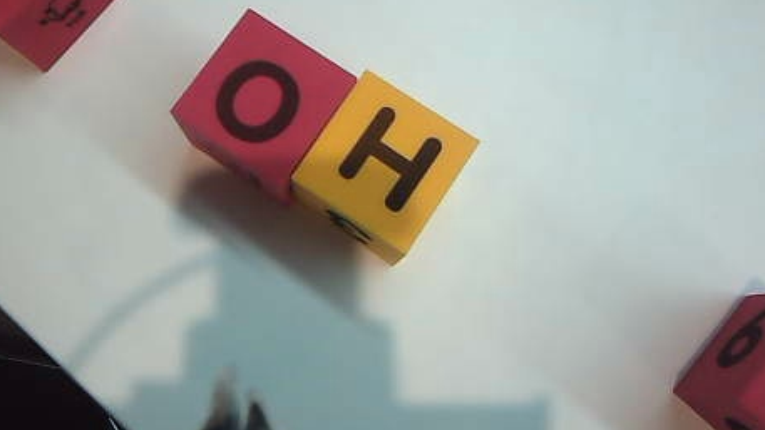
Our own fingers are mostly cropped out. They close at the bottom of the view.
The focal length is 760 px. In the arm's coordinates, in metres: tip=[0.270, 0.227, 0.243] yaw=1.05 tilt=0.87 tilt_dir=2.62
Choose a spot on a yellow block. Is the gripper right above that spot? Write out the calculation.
Yellow block: pixel (387, 158)
Spot straight below the gripper: (293, 387)
Gap right in the image: about 0.034 m
Gap up in the image: about 0.079 m
Image right, in the arm's axes = (cos(yaw), sin(yaw)) = (cos(1.05), sin(1.05)) = (0.498, 0.867)
Image up, in the arm's axes = (-sin(yaw), cos(yaw)) = (-0.867, 0.498)
Move = gap right * image right + gap up * image up = 0.034 * (0.498, 0.867) + 0.079 * (-0.867, 0.498) = (-0.052, 0.069) m
Goal = tip + move = (0.270, 0.227) + (-0.052, 0.069) = (0.218, 0.296) m
Length of the move = sqrt((-0.052)^2 + 0.069^2) = 0.086 m
Lined up (within 0.02 m)? 0.086 >= 0.02, so no
